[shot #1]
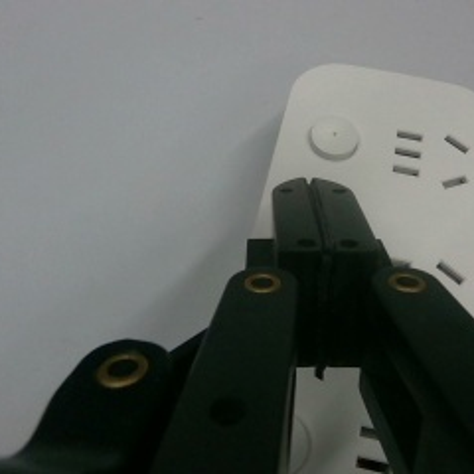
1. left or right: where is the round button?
right
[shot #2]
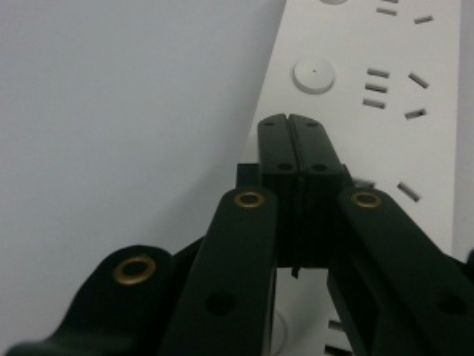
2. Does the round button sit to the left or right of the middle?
right
